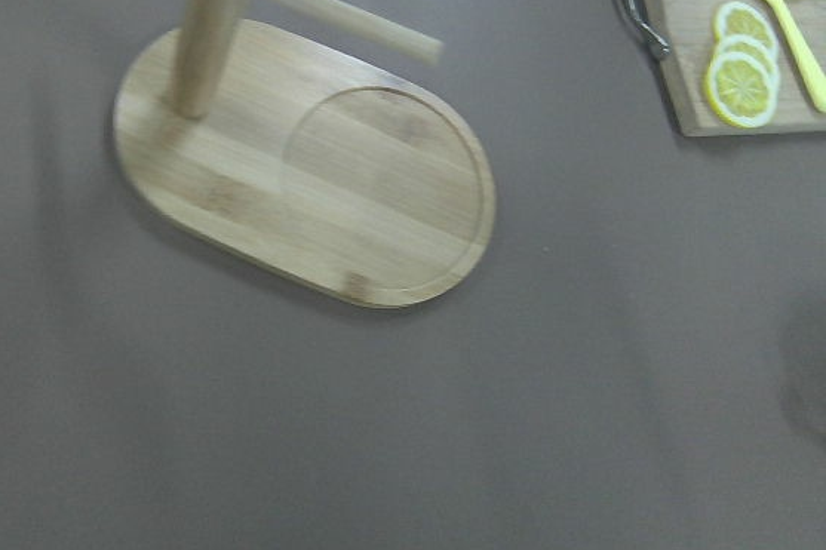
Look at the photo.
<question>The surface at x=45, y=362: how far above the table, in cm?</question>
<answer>0.0cm.</answer>
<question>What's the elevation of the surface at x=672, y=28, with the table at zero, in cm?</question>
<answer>1.8cm.</answer>
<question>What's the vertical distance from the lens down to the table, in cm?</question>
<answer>34.4cm.</answer>
